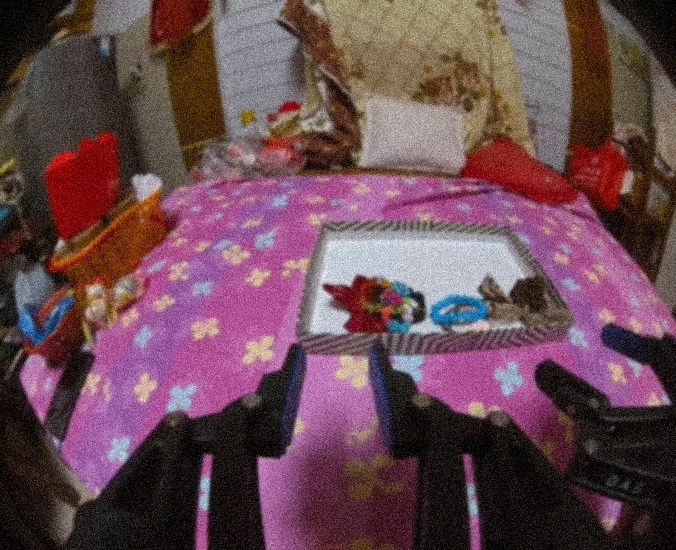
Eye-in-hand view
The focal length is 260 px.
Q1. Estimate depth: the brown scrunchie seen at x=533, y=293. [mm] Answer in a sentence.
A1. Relative to the camera, the brown scrunchie seen at x=533, y=293 sits at a depth of 248 millimetres.

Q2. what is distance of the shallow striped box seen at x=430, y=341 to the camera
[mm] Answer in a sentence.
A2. The estimated depth of the shallow striped box seen at x=430, y=341 from the camera is 233 millimetres.

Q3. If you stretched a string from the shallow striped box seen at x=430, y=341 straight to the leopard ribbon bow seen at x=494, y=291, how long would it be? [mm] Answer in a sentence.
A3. The direct distance between the shallow striped box seen at x=430, y=341 and the leopard ribbon bow seen at x=494, y=291 works out to 132 millimetres.

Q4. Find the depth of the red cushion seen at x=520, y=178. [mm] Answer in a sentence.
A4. From where the picture was taken, the red cushion seen at x=520, y=178 is about 597 millimetres away.

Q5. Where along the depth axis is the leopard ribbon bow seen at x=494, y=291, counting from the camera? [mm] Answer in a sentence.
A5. Relative to the camera, the leopard ribbon bow seen at x=494, y=291 sits at a depth of 289 millimetres.

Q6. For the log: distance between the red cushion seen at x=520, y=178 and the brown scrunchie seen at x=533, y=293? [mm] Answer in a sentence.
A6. The 3D distance between the red cushion seen at x=520, y=178 and the brown scrunchie seen at x=533, y=293 comes to 578 millimetres.

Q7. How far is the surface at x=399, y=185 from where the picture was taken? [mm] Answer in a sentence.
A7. The camera sees the surface at x=399, y=185 at a depth of 609 millimetres.

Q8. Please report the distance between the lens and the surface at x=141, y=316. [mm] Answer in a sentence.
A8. The camera is separated from the surface at x=141, y=316 by 321 millimetres.

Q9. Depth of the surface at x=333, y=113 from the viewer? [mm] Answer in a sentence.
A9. Measured from the camera, the surface at x=333, y=113 is 836 millimetres away.

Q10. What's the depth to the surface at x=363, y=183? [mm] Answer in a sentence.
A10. Looking through the camera, the surface at x=363, y=183 is about 654 millimetres away.

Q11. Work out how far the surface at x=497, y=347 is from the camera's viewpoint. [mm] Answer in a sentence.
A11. The camera is separated from the surface at x=497, y=347 by 243 millimetres.

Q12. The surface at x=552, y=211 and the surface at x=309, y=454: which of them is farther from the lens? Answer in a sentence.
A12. As for the surface at x=552, y=211 and the surface at x=309, y=454, the farther away is the surface at x=552, y=211.

